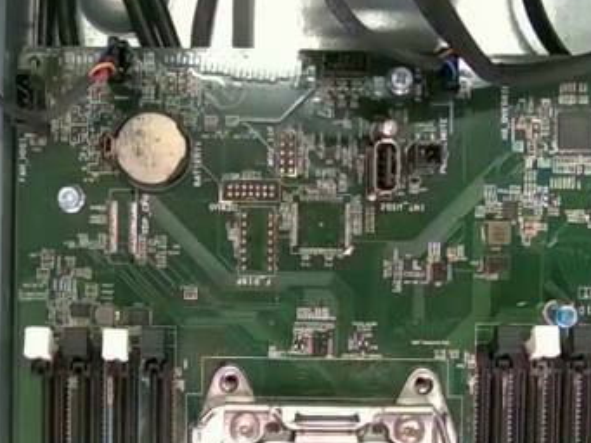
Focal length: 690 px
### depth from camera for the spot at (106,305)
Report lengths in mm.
Roughly 197mm.

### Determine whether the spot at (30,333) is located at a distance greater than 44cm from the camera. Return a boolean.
False

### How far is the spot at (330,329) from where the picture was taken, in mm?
Roughly 199mm.

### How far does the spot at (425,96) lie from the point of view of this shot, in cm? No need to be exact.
Roughly 20cm.

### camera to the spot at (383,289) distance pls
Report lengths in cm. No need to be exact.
Roughly 20cm.

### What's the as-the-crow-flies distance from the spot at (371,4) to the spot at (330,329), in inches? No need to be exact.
Roughly 4in.

